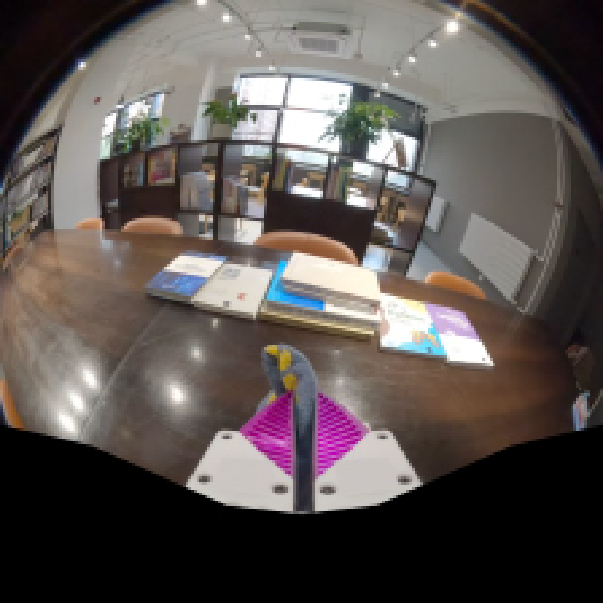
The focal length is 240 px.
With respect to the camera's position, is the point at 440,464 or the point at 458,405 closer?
the point at 440,464

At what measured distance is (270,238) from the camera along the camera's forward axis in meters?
0.890

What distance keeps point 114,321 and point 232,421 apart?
0.369 meters

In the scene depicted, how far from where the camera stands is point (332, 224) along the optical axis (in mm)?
1526

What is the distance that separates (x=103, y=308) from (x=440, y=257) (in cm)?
463.1

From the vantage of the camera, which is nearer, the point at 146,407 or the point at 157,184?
the point at 146,407

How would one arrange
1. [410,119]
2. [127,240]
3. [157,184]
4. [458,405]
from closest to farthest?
[458,405] → [127,240] → [157,184] → [410,119]

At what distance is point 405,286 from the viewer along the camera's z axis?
2.607 ft

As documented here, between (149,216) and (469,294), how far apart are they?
2.326 metres

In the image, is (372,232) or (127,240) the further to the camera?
(372,232)

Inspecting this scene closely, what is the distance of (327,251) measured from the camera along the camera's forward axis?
0.908m

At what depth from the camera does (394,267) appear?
1.890m

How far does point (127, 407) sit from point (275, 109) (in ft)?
20.761

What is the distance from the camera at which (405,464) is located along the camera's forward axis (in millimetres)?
68

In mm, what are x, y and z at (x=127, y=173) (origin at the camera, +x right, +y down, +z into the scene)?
(-1574, -1149, 1418)

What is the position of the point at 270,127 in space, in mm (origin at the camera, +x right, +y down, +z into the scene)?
(-773, -4245, 4590)

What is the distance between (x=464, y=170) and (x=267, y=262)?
13.913 feet

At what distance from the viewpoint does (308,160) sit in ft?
14.914

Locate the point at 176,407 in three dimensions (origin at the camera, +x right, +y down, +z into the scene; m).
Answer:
(-0.197, 0.168, 0.302)

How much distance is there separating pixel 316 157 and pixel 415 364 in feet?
17.052

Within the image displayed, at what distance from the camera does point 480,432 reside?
0.314 m

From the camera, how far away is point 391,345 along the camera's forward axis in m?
0.495

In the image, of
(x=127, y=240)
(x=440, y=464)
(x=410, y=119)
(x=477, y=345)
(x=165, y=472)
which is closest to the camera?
(x=165, y=472)
